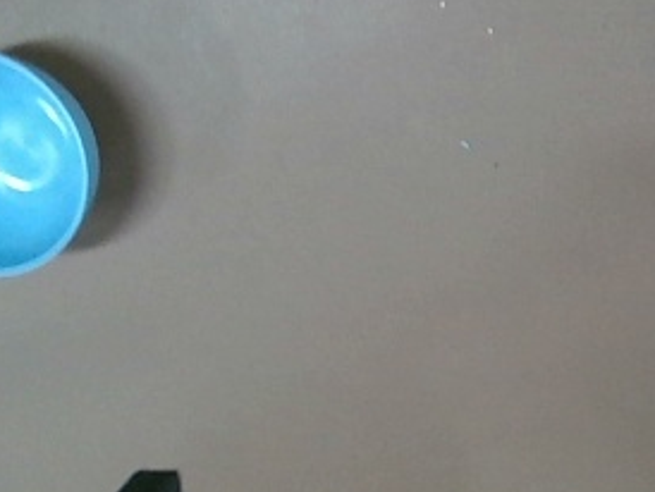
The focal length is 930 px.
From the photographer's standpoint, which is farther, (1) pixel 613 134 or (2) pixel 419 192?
(2) pixel 419 192

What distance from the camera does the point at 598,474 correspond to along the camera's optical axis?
60.0cm

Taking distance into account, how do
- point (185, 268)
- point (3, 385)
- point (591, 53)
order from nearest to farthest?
point (591, 53) < point (185, 268) < point (3, 385)

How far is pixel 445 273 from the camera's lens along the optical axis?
1.920ft

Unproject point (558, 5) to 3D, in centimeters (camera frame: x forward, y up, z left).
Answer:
(52.3, 14.1, -13.4)

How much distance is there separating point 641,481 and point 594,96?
0.844ft

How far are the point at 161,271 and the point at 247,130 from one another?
11.2cm

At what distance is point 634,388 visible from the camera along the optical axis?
0.58 metres

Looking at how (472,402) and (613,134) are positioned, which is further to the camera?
(472,402)

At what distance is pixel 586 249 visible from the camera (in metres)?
0.56

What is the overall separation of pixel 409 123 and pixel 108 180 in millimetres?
198

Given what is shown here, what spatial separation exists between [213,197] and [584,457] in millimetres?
293

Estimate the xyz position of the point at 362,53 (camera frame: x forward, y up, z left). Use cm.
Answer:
(55.8, 11.6, -2.1)

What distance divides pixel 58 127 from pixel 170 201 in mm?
80

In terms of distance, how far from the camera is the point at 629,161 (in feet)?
1.77

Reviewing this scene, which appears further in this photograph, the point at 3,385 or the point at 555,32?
the point at 3,385

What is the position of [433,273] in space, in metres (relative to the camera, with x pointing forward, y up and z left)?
(0.587, -0.017, -0.068)

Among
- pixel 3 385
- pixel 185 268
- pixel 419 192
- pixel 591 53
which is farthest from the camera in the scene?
pixel 3 385

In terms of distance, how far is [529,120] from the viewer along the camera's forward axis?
546mm

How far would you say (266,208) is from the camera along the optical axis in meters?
0.60

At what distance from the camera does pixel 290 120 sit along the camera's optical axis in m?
0.58

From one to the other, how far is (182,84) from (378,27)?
128 mm

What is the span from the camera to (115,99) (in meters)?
0.60
